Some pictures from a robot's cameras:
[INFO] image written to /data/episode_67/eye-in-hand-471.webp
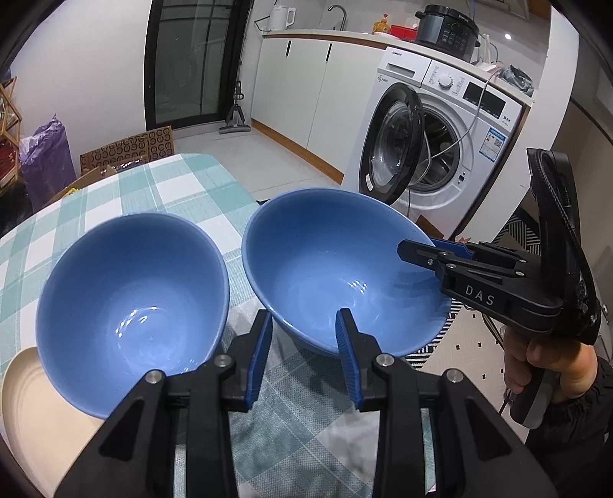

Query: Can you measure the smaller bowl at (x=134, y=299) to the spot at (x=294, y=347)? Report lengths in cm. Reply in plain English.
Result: The distance separating the smaller bowl at (x=134, y=299) and the spot at (x=294, y=347) is roughly 16.8 cm.
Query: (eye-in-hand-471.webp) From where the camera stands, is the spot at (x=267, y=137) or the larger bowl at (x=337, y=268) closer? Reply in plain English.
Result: Checking the spot at (x=267, y=137) against the larger bowl at (x=337, y=268), the one with less depth is the larger bowl at (x=337, y=268).
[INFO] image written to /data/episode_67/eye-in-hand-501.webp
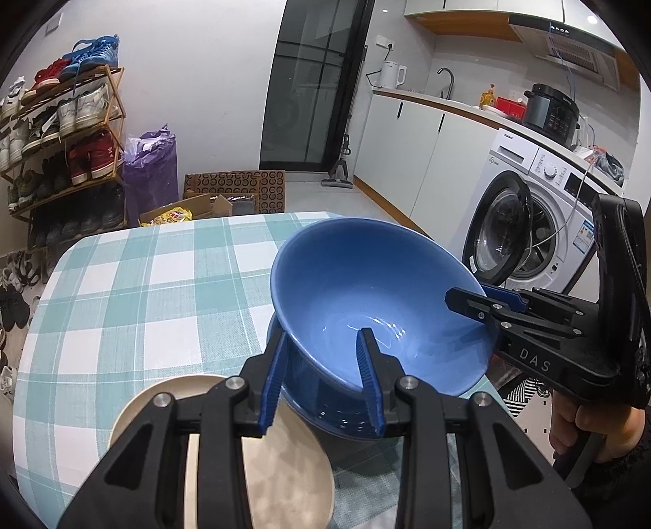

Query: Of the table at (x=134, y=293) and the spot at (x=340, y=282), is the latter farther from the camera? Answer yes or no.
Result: No.
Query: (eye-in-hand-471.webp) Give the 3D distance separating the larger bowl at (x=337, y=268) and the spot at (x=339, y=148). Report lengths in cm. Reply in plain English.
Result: Going straight from the larger bowl at (x=337, y=268) to the spot at (x=339, y=148) covers 115.9 cm.
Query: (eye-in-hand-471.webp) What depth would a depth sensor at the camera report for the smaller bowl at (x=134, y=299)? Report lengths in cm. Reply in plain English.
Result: The distance between the lens and the smaller bowl at (x=134, y=299) is 18.4 cm.
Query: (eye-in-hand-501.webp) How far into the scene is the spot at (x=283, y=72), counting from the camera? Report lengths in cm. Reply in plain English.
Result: The camera is separated from the spot at (x=283, y=72) by 130.9 cm.
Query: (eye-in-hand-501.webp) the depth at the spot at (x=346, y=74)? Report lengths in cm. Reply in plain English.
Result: The spot at (x=346, y=74) appears at a camera distance of 145.3 cm.
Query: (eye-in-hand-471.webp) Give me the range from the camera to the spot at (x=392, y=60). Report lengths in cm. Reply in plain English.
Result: The image puts the spot at (x=392, y=60) at a depth of 66.3 cm.
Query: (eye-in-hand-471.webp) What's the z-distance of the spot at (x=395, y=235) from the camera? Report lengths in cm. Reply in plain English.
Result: The spot at (x=395, y=235) sits 22.5 cm from the camera.
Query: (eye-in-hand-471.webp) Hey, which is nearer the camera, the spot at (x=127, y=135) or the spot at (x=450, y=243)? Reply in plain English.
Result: Comparing how far the spot at (x=127, y=135) and the spot at (x=450, y=243) are from the camera, the nearer is the spot at (x=450, y=243).
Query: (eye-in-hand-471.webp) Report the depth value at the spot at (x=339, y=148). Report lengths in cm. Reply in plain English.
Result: Along the camera's viewing axis, the spot at (x=339, y=148) is 121.8 cm out.
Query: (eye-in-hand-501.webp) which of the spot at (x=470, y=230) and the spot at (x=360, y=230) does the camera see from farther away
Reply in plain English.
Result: Of the spot at (x=470, y=230) and the spot at (x=360, y=230), the more distant from the viewpoint is the spot at (x=470, y=230).
